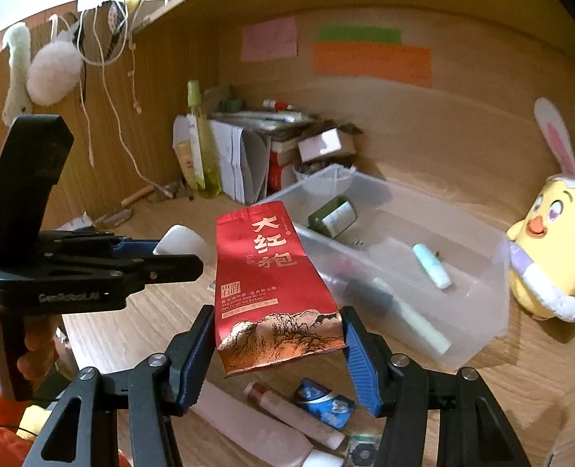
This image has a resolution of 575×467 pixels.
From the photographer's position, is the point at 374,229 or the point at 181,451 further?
the point at 374,229

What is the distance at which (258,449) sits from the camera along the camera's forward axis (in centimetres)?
12.2

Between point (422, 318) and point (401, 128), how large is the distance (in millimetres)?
303

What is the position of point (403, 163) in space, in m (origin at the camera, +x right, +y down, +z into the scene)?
(0.193, -0.118, 0.374)

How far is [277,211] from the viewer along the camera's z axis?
183 millimetres

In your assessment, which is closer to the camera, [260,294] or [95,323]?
[260,294]

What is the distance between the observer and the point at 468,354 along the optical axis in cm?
15.0

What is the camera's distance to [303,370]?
187mm

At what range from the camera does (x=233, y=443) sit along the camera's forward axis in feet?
0.43

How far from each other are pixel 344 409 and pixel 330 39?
49.7 centimetres

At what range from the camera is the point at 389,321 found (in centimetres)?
20.3

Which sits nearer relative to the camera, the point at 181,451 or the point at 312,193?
the point at 181,451

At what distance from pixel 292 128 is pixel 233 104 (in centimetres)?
21.0

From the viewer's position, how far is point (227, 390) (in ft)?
0.56

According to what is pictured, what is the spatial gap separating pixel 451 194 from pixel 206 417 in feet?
1.41

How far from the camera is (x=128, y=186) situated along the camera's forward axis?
0.44 meters

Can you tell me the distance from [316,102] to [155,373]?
1.527ft

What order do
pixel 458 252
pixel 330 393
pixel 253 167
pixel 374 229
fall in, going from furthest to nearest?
pixel 253 167 > pixel 374 229 > pixel 458 252 > pixel 330 393

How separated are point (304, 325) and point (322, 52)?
0.44 metres

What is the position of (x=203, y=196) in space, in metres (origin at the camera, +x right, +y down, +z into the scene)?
(-0.157, -0.072, 0.450)

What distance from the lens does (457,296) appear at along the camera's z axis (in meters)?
0.24

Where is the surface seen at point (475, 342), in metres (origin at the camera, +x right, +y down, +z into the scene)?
(0.150, 0.082, 0.141)

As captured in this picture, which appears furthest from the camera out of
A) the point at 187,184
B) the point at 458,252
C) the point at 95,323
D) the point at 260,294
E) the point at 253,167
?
the point at 187,184
